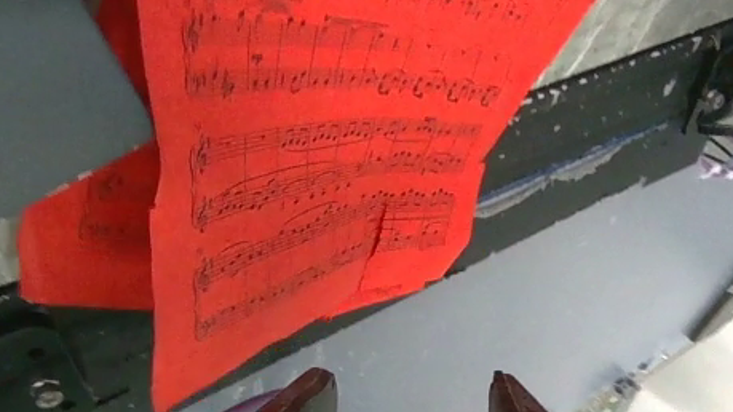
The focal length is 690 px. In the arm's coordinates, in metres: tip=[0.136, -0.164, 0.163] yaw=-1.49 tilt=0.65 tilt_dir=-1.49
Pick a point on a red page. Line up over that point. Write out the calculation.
Red page: pixel (353, 34)
Going straight down, the gripper lands at: (151, 73)
Offset right in the image ≈ 0.080 m
Offset up in the image ≈ -0.016 m (as if seen from straight overhead; perspective puts the point's pixel above the landing spot)
Image right, in the arm's axes = (cos(yaw), sin(yaw)) = (cos(-1.49), sin(-1.49)) = (0.081, -0.997)
Image up, in the arm's axes = (-sin(yaw), cos(yaw)) = (0.997, 0.081)
Move = offset right × image right + offset up × image up = 0.080 × (0.081, -0.997) + (-0.016) × (0.997, 0.081) = (-0.009, -0.081) m
Target = tip + move = (0.136, -0.164) + (-0.009, -0.081) = (0.127, -0.245) m
Length of the move = √((-0.009)² + (-0.081)²) = 0.081 m
Lined up already (within 0.02 m)? 0.081 ≥ 0.02, so no
